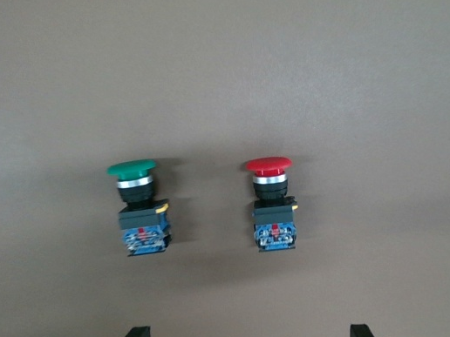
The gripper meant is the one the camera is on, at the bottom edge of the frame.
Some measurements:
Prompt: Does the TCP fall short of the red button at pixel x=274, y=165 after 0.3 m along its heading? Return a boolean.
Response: false

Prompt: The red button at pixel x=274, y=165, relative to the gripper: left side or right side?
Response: right

